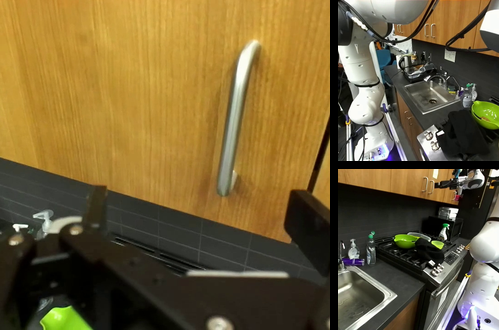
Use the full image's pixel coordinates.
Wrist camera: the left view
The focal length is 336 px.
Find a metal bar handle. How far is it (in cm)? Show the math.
Pixel: (233, 119)
Opposite edges: (221, 196), (250, 41)
Apparent size = sqrt((250 - 221)^2 + (196 - 41)^2) = 158 px
True size: about 9.7 cm
Depth = focal length * true size / apparent size = 336 * 9.7 / 158 = 20.6 cm
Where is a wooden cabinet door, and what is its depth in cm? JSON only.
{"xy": [119, 92], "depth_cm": 25.7}
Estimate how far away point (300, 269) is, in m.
0.633
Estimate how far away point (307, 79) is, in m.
0.192
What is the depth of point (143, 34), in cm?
22.4
